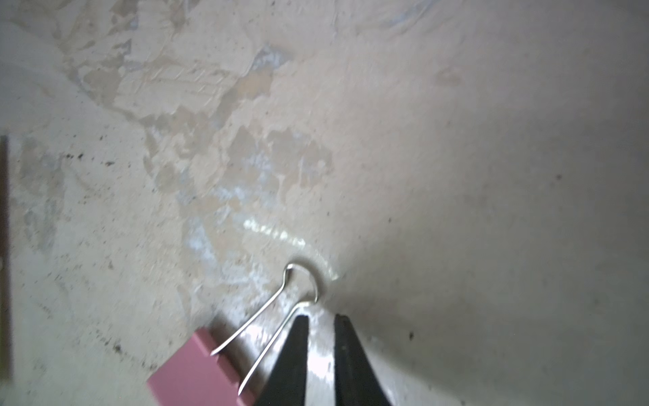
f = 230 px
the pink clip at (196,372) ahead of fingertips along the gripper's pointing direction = 9mm
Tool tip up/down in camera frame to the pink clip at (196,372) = down
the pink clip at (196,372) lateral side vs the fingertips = left
